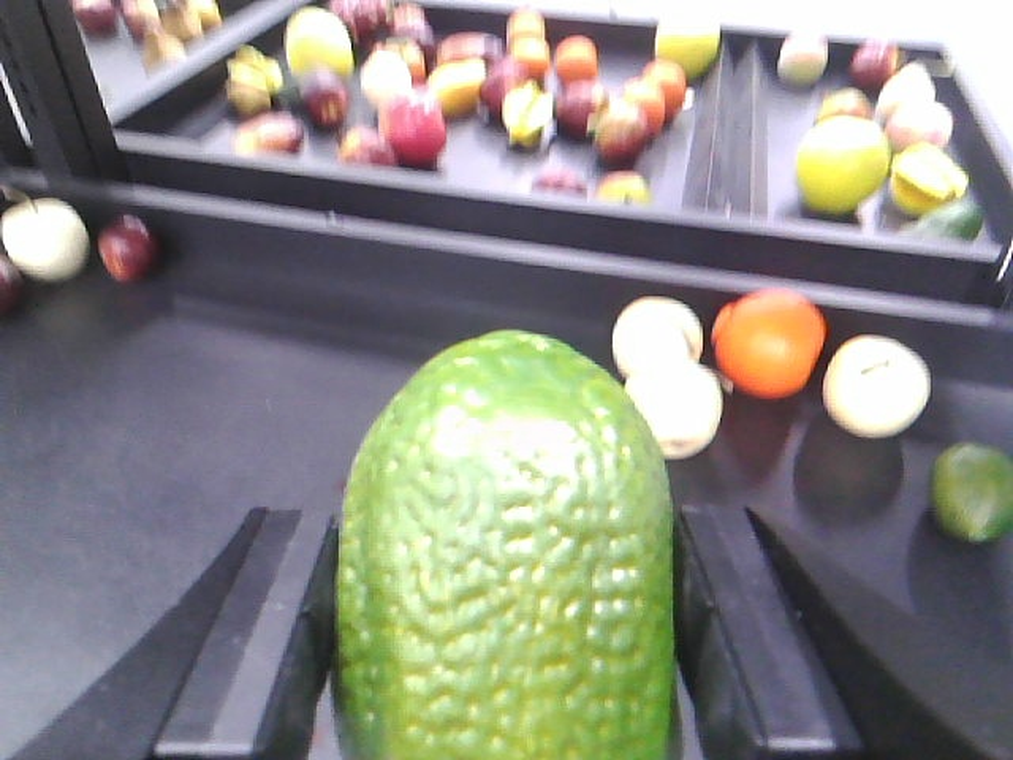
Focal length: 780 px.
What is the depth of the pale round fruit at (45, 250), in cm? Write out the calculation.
Physical span ≈ 9.3 cm
Edge pixels: (45, 198), (45, 282)
Span in pixels = 282 − 198 = 84 px
Depth = focal length × physical span / span in pixels = 780 × 9.3 / 84 = 86.4 cm
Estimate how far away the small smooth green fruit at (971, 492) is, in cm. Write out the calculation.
Physical span ≈ 8.0 cm
Edge pixels: (971, 442), (971, 542)
Span in pixels = 542 − 442 = 100 px
Depth = focal length × physical span / span in pixels = 780 × 8.0 / 100 = 62.4 cm
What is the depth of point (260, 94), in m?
1.188
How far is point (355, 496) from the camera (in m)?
0.122
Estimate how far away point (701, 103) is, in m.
1.251
